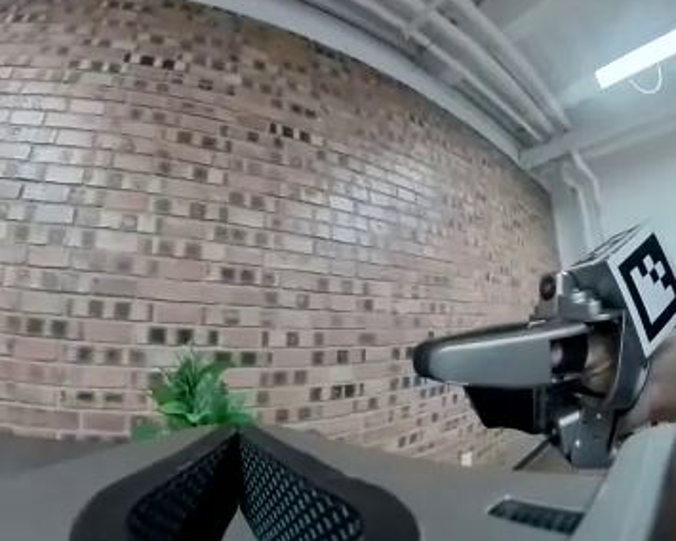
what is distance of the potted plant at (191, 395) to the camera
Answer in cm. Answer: 40.5cm
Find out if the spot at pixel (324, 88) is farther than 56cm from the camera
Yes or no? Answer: Yes
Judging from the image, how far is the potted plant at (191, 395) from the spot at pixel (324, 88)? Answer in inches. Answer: 48.3in
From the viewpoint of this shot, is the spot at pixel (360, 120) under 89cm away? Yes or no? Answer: No
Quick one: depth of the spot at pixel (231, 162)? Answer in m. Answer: 0.819m
